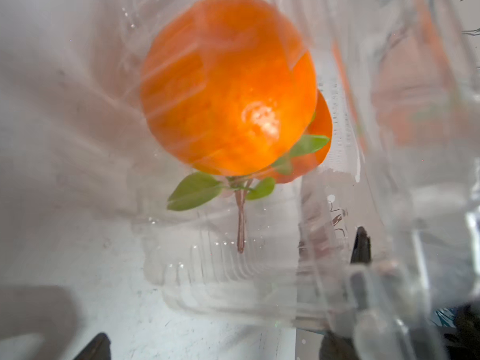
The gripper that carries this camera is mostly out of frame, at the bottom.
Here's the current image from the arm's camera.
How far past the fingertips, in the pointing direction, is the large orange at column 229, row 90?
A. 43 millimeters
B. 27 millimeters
B
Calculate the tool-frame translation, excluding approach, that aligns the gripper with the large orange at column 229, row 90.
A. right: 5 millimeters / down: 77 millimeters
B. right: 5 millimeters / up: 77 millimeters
B
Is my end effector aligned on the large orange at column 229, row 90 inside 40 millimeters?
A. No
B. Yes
A
